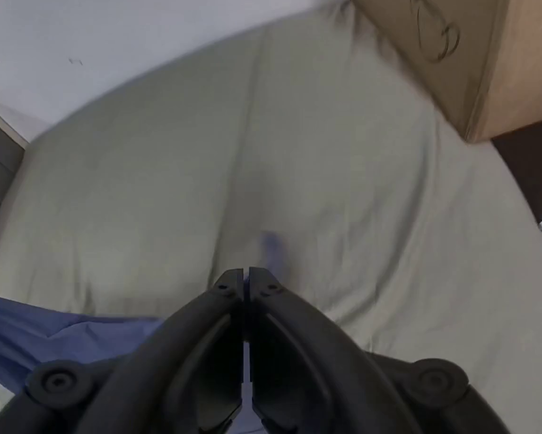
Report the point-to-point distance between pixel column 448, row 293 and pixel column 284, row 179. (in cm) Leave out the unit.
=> 27.9
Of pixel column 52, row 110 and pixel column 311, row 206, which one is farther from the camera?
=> pixel column 52, row 110
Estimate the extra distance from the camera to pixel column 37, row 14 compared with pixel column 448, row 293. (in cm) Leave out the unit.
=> 16.8
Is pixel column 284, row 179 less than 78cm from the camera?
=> yes
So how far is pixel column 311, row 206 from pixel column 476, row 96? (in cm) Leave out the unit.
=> 28.3
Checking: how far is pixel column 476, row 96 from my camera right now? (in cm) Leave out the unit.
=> 27.3
